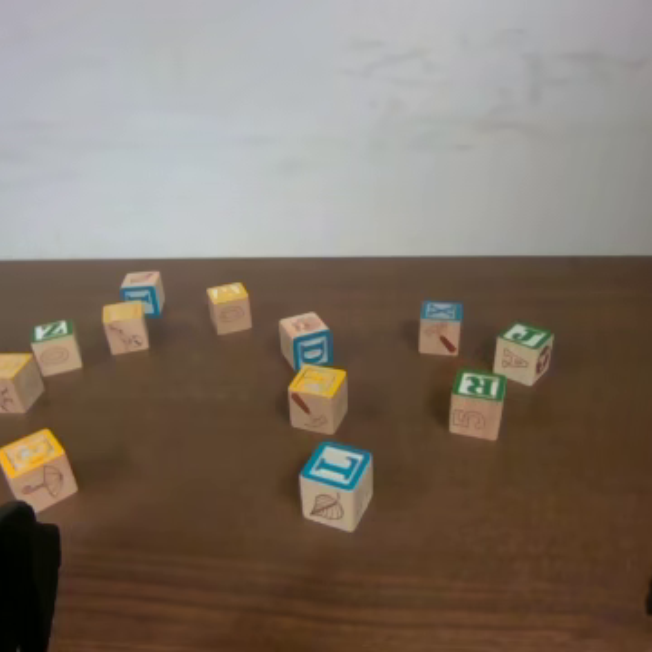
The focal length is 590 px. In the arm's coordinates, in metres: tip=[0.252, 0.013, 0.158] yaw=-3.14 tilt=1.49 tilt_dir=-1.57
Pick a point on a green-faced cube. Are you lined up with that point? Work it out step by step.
Green-faced cube: pixel (524, 346)
Where the gripper would land if it went straight down: below the image
Offset right in the image ≈ 0.131 m
Offset up in the image ≈ 0.298 m
Image right, in the arm's axes = (cos(yaw), sin(yaw)) = (cos(-3.14), sin(-3.14)) = (-1.000, -0.002)
Image up, in the arm's axes = (-sin(yaw), cos(yaw)) = (0.002, -1.000)
Move = offset right * image right + offset up * image up = 0.131 * (-1.000, -0.002) + 0.298 * (0.002, -1.000) = (-0.130, -0.298) m
New position = tip + move = (0.252, 0.013) + (-0.130, -0.298) = (0.122, -0.285) m
Distance to move = sqrt((-0.130)^2 + (-0.298)^2) = 0.325 m
Lined up (within 0.02 m)? 0.325 >= 0.02, so no
